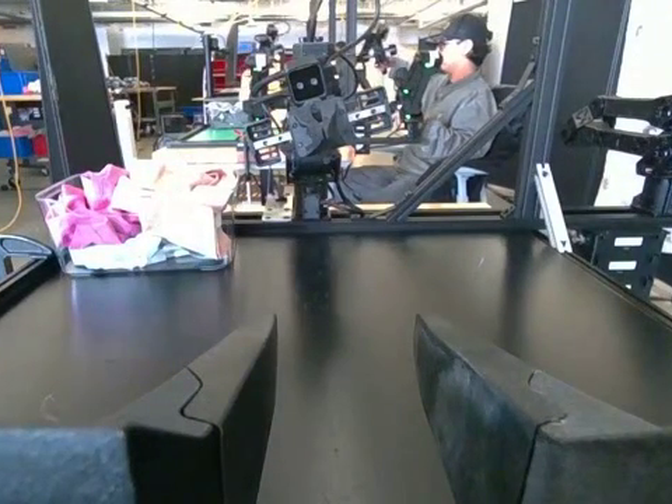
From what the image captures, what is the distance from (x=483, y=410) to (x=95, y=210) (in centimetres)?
61.9

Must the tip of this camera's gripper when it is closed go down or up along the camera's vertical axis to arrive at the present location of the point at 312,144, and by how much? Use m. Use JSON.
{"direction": "up", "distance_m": 0.155}

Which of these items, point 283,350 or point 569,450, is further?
point 283,350

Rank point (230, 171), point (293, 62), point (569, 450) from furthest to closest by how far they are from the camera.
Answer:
point (230, 171) → point (293, 62) → point (569, 450)

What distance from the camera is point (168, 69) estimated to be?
4.42 meters

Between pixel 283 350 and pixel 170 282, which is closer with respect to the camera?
pixel 283 350

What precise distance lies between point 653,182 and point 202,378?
0.97 meters

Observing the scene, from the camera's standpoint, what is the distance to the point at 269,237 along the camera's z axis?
0.75 m

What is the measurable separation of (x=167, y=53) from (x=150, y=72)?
24.6 centimetres

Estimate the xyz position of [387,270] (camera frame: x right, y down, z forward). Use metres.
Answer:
(0.067, 0.026, 0.616)

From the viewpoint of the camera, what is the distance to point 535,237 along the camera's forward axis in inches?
29.63

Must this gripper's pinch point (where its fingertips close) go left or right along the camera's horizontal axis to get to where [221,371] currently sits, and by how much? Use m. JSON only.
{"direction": "left", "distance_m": 0.022}

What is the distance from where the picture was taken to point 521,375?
0.07m

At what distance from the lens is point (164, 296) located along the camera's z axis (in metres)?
0.55

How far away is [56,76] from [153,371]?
3.41 metres

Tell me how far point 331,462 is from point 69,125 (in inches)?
140.78

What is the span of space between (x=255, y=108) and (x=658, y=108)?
64.5 cm

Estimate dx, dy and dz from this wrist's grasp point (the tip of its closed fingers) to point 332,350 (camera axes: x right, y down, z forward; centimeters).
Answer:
(-0.8, 7.4, 32.2)

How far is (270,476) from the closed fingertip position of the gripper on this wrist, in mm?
225

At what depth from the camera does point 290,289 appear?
0.56 metres

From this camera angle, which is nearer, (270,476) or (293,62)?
(270,476)

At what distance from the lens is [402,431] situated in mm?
331

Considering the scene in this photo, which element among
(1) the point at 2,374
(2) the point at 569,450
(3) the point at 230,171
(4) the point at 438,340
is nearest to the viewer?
(2) the point at 569,450

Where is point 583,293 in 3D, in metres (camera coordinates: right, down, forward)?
(0.294, 0.050, 0.556)

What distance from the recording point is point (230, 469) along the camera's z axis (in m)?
0.06

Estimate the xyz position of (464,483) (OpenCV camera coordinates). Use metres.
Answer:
(0.023, 0.042, 0.082)

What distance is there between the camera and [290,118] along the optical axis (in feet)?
1.83
